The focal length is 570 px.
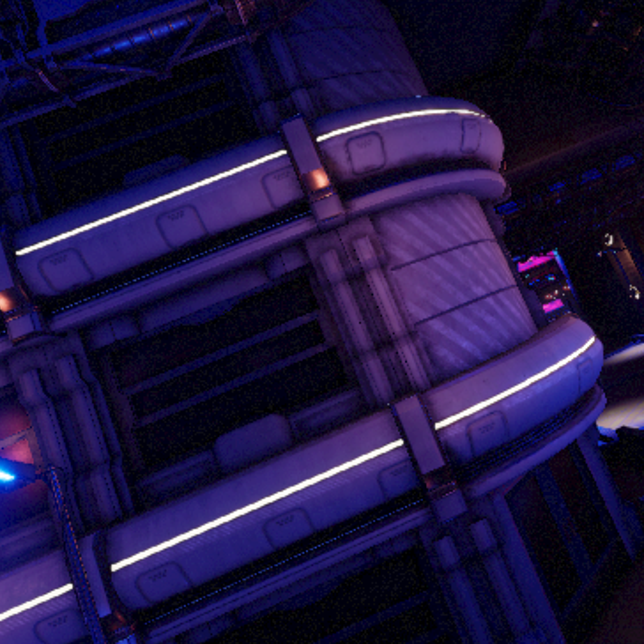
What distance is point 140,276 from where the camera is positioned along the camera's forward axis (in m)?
9.20

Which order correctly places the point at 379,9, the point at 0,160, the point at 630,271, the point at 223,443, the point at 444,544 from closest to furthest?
1. the point at 444,544
2. the point at 223,443
3. the point at 0,160
4. the point at 379,9
5. the point at 630,271

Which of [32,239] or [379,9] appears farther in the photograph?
[379,9]

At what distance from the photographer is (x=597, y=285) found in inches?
1663

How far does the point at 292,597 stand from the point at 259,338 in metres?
3.99

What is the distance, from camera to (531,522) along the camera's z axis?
972 cm

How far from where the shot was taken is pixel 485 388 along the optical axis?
8.37 metres

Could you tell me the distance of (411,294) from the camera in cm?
939

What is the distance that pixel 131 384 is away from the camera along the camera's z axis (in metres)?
9.96

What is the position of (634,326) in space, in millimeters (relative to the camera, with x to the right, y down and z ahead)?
(22730, 220, 39163)

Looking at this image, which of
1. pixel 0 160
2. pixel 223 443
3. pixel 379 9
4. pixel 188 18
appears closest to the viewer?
pixel 188 18

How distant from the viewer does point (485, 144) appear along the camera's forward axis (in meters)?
10.1

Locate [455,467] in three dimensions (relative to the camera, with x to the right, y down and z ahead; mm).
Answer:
(1990, 2066, 8390)

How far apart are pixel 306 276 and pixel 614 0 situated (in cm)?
991

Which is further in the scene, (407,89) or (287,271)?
(407,89)

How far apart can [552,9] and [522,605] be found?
14.2 m

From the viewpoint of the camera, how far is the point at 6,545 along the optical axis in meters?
9.75

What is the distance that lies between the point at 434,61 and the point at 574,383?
10.8m

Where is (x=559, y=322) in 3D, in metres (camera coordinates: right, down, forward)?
(4.70, -0.02, 10.74)

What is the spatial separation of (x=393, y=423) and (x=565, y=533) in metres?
4.31

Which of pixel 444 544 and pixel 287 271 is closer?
pixel 444 544

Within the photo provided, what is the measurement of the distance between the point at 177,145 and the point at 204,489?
19.0 ft

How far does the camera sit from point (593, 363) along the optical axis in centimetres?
948
